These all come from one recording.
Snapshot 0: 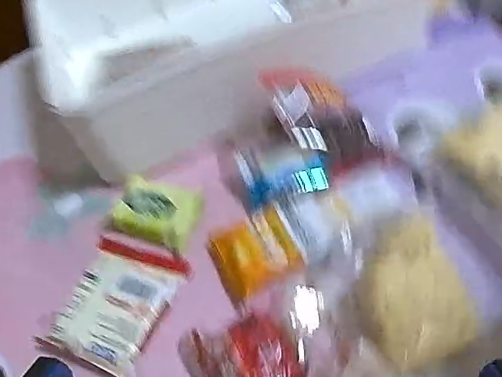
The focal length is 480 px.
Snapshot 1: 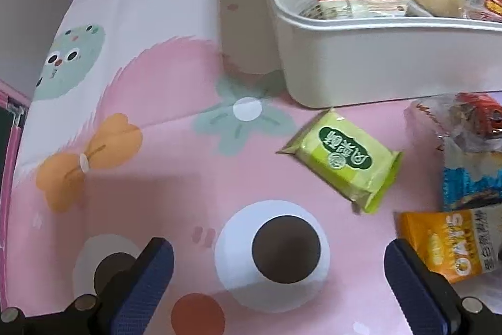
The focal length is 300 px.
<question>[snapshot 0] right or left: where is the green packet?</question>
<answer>Left.</answer>
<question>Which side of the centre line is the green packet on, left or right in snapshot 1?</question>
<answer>Right.</answer>
